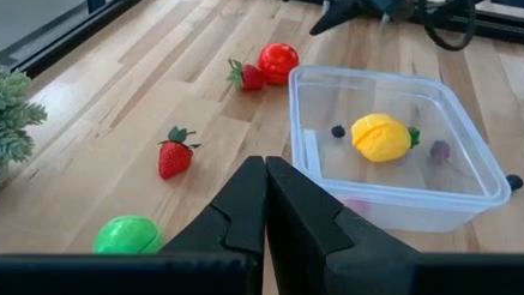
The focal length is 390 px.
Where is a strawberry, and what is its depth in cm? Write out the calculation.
Pixel: (175, 155)
Edges: (162, 178), (186, 131)
Apparent size = √((186 − 162)² + (178 − 131)²) = 53 px
Physical size ≈ 5.3 cm
Depth = focal length × physical size / apparent size = 390 × 5.3 / 53 = 39.0 cm
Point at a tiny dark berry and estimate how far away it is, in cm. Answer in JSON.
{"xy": [518, 181], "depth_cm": 38.4}
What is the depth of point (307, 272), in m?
0.067
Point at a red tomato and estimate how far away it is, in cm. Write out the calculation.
Pixel: (278, 58)
Edges: (278, 43), (278, 84)
Apparent size = 84 − 43 = 41 px
Physical size ≈ 5.1 cm
Depth = focal length × physical size / apparent size = 390 × 5.1 / 41 = 48.5 cm
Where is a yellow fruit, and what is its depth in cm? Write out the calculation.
Pixel: (383, 137)
Edges: (353, 125), (406, 152)
Apparent size = √((406 − 353)² + (152 − 125)²) = 59 px
Physical size ≈ 5.9 cm
Depth = focal length × physical size / apparent size = 390 × 5.9 / 59 = 39.0 cm
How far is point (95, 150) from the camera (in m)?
0.392
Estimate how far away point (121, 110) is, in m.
0.442
